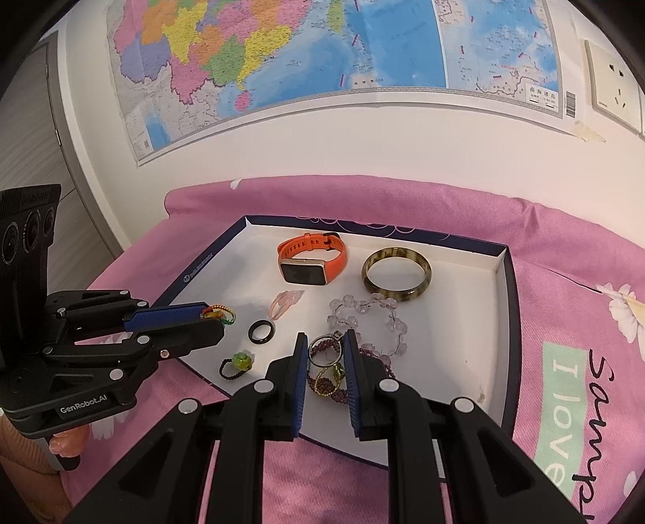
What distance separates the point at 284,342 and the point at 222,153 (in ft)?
1.189

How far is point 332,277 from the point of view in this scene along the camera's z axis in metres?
0.221

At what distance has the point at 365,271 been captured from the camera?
213mm

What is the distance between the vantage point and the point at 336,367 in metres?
0.158

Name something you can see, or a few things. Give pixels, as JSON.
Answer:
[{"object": "thin metal ring", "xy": [323, 352]}, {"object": "black ring", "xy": [262, 332]}, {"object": "green flower ring", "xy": [238, 362]}, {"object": "purple bead bracelet", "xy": [323, 385]}]

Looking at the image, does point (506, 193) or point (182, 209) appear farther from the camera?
point (182, 209)

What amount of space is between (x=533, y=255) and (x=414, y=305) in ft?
0.575

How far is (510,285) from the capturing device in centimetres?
15.0

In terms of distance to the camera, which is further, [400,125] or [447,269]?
[400,125]

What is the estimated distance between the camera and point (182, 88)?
29.5 centimetres

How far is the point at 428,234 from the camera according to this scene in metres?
0.206

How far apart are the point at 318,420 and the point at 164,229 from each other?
1.556 ft

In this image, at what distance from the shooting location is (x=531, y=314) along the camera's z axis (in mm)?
152

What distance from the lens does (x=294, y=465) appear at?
0.386 feet

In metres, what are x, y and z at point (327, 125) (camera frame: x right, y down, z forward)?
(0.004, -0.193, 0.267)

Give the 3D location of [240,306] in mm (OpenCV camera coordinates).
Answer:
(-78, 26, 221)

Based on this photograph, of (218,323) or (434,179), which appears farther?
(434,179)

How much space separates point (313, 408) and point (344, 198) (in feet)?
0.810
